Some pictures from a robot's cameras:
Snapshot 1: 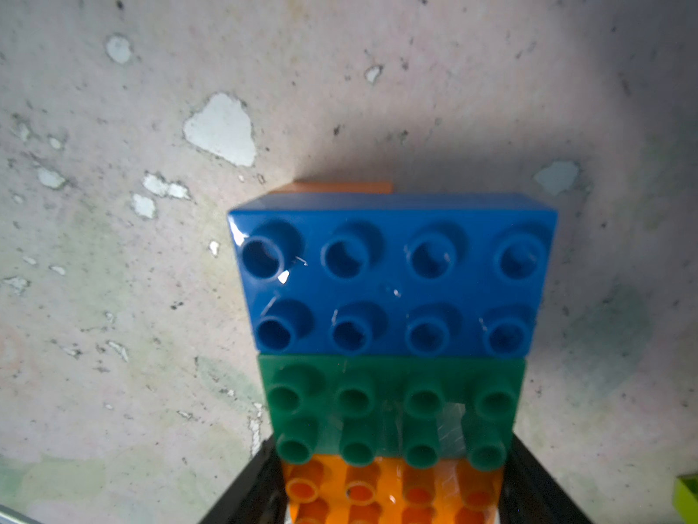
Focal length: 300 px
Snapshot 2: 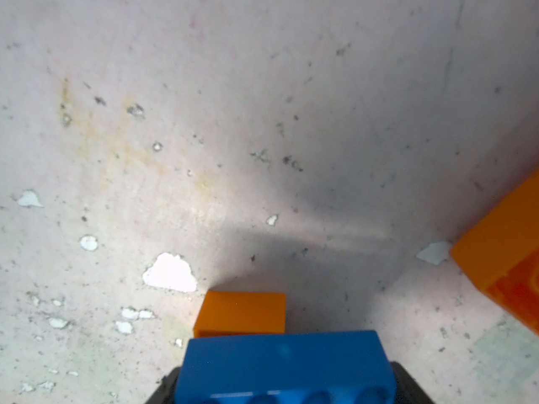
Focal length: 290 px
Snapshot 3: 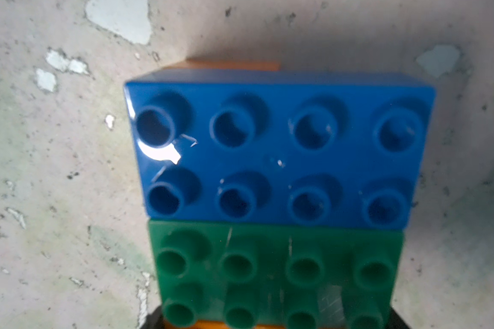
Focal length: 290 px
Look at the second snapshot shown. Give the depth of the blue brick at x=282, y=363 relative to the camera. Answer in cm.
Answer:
8.4
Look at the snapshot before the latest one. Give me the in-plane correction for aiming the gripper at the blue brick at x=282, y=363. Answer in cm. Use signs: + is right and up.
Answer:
[0.0, 1.4]
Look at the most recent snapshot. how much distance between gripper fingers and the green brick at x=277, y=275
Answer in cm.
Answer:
2.9
